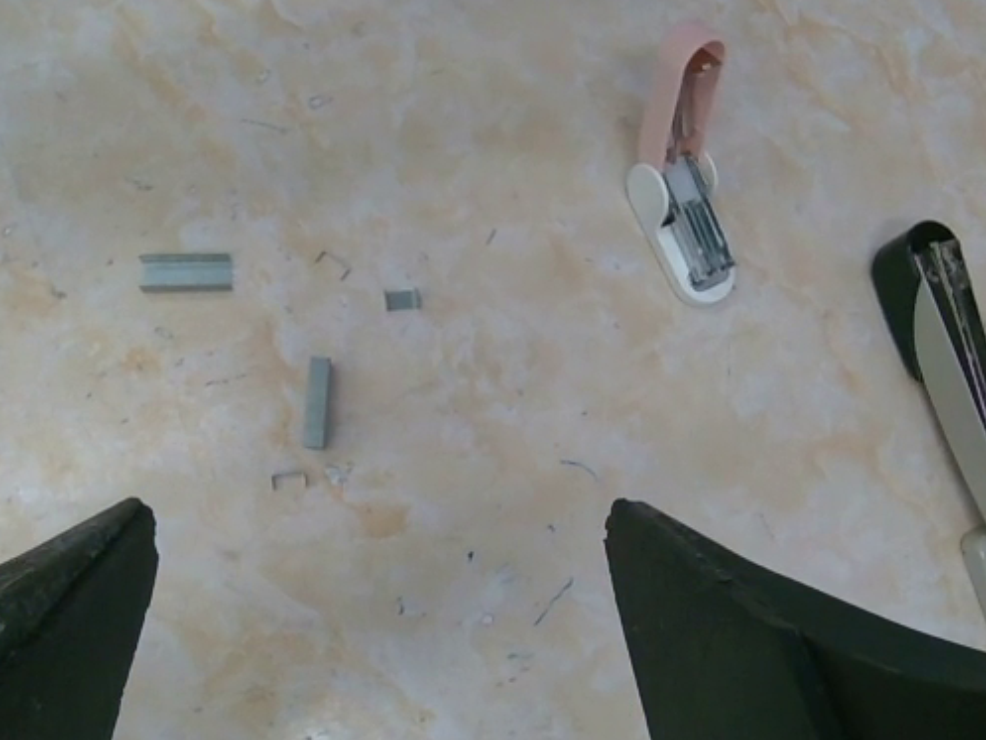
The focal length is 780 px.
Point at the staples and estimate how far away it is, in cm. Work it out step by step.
Pixel: (185, 274)
Edges: (141, 273), (232, 271)
Size in pixels = √((232 − 141)² + (273 − 271)²) = 91 px
True size ≈ 3.5 cm
Distance = focal length × true size ÷ size in pixels = 780 × 3.5 ÷ 91 = 30.0 cm
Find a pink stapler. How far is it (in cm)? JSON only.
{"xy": [681, 189], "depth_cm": 32.0}
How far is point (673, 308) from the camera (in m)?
0.337
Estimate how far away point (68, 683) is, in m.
0.108
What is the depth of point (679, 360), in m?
0.334
